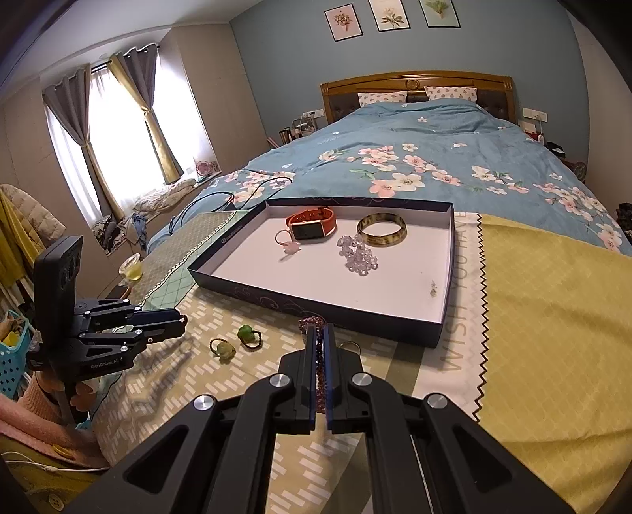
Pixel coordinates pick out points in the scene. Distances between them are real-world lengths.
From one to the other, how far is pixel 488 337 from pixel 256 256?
290mm

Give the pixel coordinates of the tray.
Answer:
(395, 328)

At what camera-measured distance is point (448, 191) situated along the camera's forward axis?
48.6 cm

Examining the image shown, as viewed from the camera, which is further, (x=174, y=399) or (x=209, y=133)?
(x=209, y=133)

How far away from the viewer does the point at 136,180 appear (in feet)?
6.019

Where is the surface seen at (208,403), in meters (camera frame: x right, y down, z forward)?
(-0.034, 0.041, 0.063)

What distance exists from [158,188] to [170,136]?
590mm

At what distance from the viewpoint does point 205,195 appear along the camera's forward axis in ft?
3.290

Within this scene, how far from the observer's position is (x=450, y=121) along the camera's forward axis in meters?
1.176

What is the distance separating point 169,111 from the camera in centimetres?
180.7

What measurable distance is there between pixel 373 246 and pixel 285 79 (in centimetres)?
276.7

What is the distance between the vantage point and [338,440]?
0.134 metres

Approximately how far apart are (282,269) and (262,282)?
0.093 ft

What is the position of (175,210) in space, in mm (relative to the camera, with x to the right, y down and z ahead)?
(-1320, -590, 1930)

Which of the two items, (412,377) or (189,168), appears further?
(189,168)

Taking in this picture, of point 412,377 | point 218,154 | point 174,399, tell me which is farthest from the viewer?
point 218,154

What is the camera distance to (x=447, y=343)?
16.6cm

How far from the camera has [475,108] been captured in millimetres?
1164
